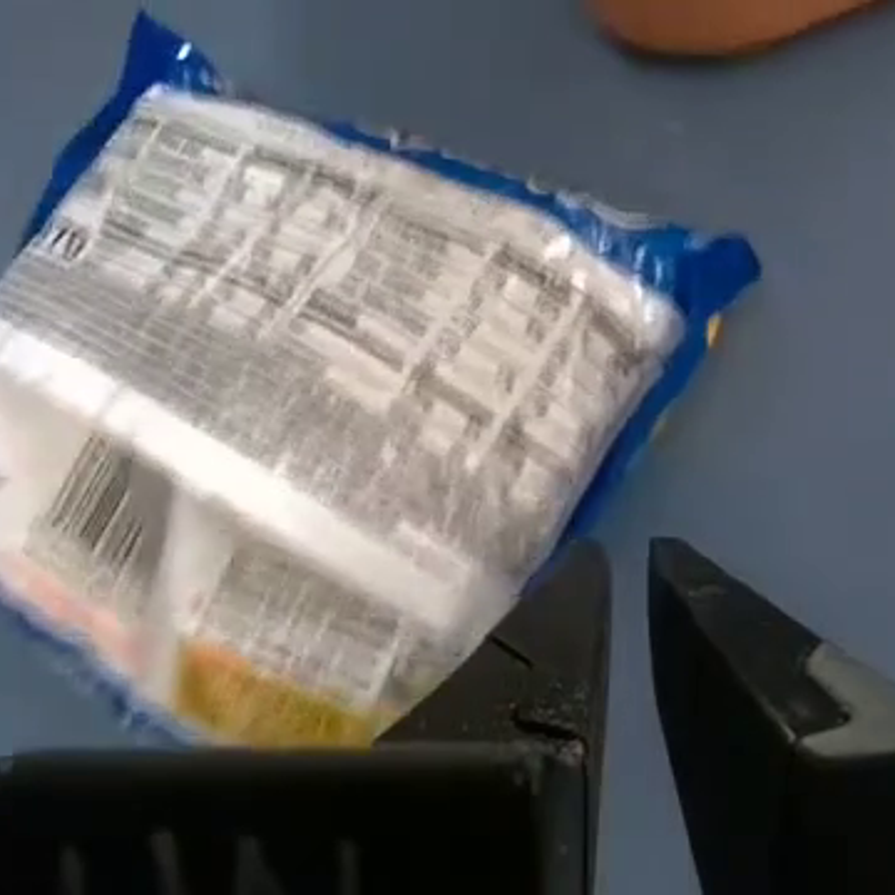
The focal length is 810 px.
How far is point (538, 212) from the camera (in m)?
0.120
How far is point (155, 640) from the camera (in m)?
0.113
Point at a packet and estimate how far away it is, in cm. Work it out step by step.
Location: (334, 349)
Opposite edges: (146, 717), (439, 155)
Size in the image = sqrt((439 - 146)**2 + (717 - 155)**2) = 634 px
Physical size ~ 9.3 cm
Depth = focal length * physical size / size in the image = 810 * 9.3 / 634 = 11.9 cm
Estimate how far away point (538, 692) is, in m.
0.065
